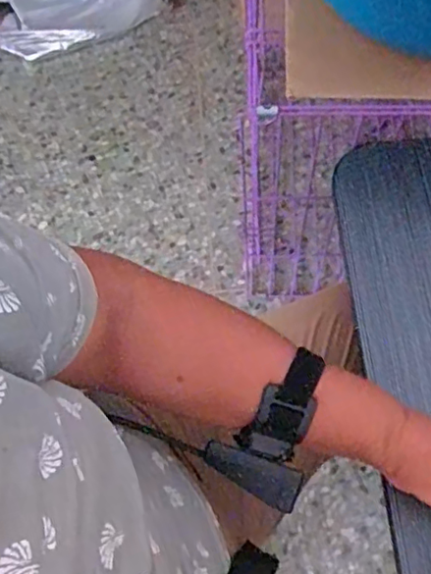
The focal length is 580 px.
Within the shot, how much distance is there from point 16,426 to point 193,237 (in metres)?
0.83

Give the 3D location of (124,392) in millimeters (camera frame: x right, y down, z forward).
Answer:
(-60, 70, 390)

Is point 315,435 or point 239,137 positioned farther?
point 239,137

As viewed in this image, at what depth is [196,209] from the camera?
3.480 feet

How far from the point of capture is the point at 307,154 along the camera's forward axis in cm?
106.9

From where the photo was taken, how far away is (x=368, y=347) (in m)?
0.47

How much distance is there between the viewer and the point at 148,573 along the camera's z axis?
0.27m

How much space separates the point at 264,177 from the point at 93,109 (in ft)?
1.19

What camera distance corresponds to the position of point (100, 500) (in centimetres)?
26.4

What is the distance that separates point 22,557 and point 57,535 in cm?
1.7

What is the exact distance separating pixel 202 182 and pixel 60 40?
0.40m

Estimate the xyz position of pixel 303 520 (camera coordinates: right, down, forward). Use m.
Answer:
(0.132, 0.348, 0.875)

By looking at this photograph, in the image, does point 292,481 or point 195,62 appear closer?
point 292,481

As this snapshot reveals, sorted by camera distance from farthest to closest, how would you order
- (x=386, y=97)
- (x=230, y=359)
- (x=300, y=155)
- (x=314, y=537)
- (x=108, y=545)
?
1. (x=300, y=155)
2. (x=314, y=537)
3. (x=386, y=97)
4. (x=230, y=359)
5. (x=108, y=545)

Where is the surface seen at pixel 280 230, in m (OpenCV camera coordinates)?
(0.116, -0.102, 1.041)

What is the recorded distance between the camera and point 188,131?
3.622 ft

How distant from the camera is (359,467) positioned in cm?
88.6

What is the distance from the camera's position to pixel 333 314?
54.4cm

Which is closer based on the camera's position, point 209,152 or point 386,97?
point 386,97

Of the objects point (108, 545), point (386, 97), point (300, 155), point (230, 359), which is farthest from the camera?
point (300, 155)

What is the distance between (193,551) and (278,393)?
11.5 centimetres

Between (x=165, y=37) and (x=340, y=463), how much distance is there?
34.01 inches

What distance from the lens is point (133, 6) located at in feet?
3.82
